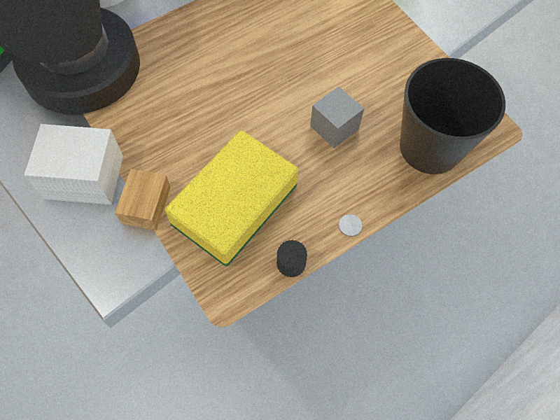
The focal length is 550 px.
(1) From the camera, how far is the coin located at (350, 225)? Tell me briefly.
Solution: Measured from the camera, the coin located at (350, 225) is 52.1 cm away.
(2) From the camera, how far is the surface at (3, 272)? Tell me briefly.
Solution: Measured from the camera, the surface at (3, 272) is 116.8 cm away.
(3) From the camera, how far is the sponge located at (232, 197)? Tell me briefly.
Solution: Measured from the camera, the sponge located at (232, 197) is 49.6 cm away.
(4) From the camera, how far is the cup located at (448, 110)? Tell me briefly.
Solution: Measured from the camera, the cup located at (448, 110) is 55.2 cm away.
